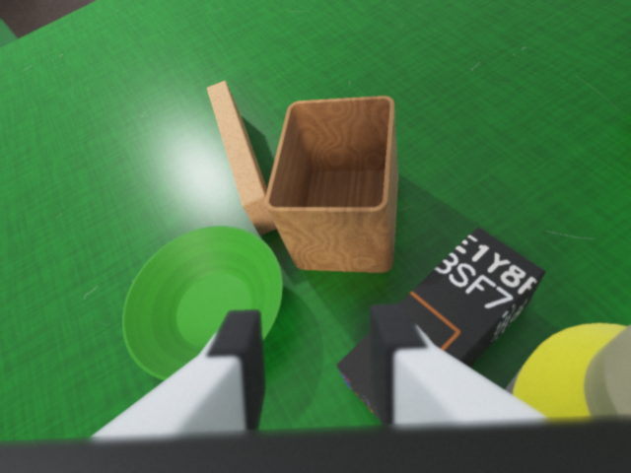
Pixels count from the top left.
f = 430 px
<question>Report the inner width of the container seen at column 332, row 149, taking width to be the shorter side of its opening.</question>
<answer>5.0 cm.</answer>
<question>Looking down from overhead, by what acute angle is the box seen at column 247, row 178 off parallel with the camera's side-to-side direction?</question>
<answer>71°.</answer>
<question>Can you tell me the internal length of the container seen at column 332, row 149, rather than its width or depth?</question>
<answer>6.5 cm.</answer>
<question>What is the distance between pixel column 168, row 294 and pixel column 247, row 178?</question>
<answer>7.5 cm.</answer>
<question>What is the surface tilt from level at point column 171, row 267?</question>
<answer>39°.</answer>
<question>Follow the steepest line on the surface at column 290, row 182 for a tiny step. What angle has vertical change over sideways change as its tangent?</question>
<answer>90°.</answer>
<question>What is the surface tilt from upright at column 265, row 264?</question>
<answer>50°.</answer>
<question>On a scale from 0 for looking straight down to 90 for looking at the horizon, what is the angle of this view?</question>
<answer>34°.</answer>
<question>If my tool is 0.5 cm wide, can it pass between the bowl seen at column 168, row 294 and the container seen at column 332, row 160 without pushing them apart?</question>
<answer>Yes.</answer>
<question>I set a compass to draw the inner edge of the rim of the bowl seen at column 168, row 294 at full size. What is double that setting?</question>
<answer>8.0 cm.</answer>
